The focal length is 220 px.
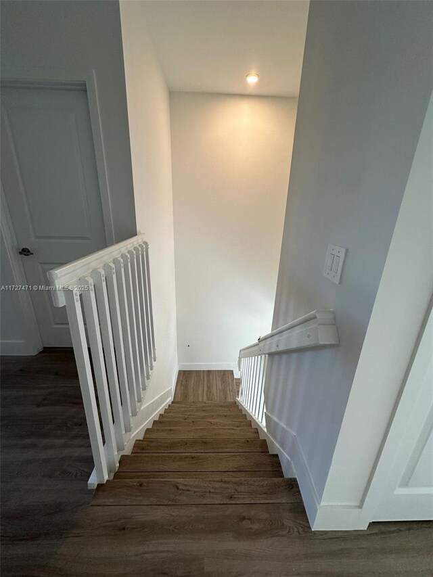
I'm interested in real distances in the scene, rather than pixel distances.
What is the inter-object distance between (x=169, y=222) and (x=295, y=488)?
2673 mm

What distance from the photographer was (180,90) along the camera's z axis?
2502 millimetres

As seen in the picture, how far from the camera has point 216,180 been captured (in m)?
2.88

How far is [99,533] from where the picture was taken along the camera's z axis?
2.71 ft

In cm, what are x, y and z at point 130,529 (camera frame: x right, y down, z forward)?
(-32, 91, 84)

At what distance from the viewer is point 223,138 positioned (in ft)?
8.91

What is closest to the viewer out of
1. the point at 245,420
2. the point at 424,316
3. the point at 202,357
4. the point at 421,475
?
the point at 424,316

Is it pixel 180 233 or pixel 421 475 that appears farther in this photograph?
pixel 180 233

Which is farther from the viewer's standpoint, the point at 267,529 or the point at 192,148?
the point at 192,148

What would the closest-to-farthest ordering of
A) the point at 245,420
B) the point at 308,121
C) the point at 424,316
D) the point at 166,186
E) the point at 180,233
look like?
the point at 424,316 → the point at 308,121 → the point at 245,420 → the point at 166,186 → the point at 180,233

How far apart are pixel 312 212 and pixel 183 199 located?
2.23 m

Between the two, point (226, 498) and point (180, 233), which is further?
point (180, 233)

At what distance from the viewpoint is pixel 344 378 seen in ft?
2.46

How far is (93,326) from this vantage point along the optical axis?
889 millimetres

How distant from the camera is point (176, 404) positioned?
8.79ft

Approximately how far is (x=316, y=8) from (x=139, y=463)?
2.45m

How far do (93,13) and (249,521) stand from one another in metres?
2.54

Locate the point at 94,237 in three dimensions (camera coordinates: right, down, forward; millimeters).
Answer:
(-961, -404, 1754)

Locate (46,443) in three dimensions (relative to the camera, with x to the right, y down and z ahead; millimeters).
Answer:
(-951, 866, 1246)

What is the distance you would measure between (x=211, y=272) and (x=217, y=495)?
8.56ft

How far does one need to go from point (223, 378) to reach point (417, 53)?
3.81 meters

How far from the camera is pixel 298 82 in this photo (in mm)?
2289

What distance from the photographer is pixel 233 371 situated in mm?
3846
